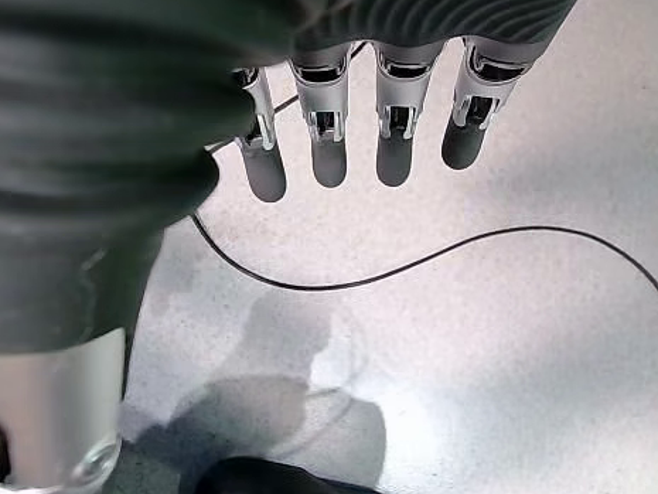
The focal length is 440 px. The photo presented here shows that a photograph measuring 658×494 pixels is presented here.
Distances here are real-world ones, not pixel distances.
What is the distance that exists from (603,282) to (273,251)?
375 millimetres

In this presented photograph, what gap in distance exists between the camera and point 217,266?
50.4 centimetres

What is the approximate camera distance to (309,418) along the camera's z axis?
46.0 centimetres

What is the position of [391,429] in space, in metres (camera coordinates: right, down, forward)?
(0.065, 0.192, 0.454)

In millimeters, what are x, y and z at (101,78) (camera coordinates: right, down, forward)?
(-20, -15, 42)

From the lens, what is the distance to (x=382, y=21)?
0.077 metres

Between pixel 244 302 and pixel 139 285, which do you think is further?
pixel 244 302

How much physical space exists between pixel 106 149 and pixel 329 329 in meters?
0.452

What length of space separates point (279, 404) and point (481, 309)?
243 mm

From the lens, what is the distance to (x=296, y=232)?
51.4cm

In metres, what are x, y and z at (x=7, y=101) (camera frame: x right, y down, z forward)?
(-0.026, -0.012, 0.039)

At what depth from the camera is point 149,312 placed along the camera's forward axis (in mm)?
487

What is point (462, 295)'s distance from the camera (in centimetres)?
48.9

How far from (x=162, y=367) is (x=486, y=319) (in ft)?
1.151

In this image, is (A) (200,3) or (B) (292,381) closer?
(A) (200,3)

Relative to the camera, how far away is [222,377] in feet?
1.544

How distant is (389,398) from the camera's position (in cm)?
46.2

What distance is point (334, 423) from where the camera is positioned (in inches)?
18.01

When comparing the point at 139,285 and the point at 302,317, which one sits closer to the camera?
the point at 139,285

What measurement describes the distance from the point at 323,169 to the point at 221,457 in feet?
1.209

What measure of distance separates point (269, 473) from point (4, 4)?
434 mm
